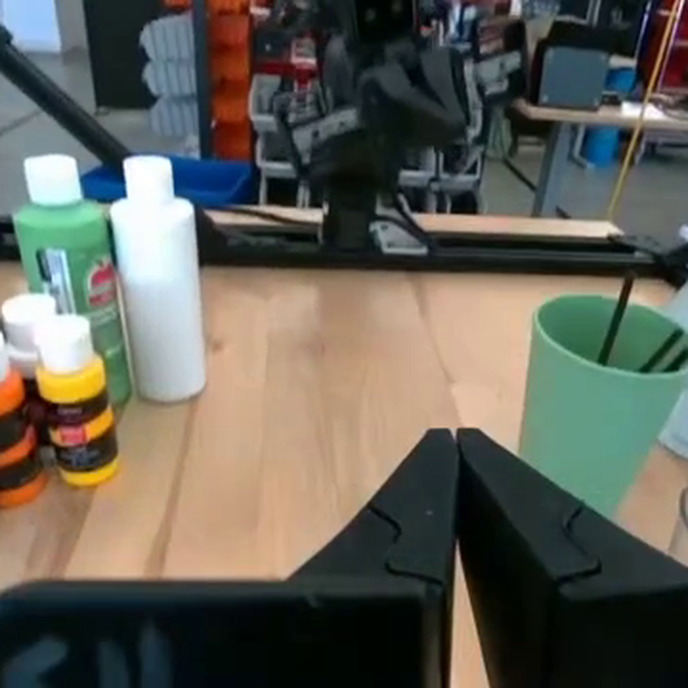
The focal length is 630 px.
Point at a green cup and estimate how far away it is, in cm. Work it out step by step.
Pixel: (599, 408)
Edges: (529, 357), (660, 429)
Apparent size = √((660 − 529)² + (429 − 357)²) = 149 px
True size ≈ 7.5 cm
Depth = focal length × true size ÷ apparent size = 630 × 7.5 ÷ 149 = 31.7 cm
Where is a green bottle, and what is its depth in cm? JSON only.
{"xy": [58, 220], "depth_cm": 35.1}
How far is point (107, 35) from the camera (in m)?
3.259
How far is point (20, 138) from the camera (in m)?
3.216
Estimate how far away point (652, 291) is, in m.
0.675
